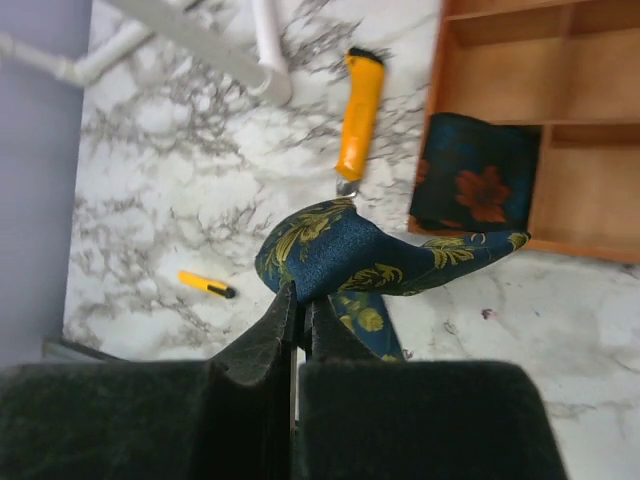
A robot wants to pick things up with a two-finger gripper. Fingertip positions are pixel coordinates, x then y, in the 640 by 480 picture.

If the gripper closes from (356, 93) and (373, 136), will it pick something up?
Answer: No

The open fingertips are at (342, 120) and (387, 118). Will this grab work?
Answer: Yes

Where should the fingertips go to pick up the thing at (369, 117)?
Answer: [[342, 118], [389, 110]]

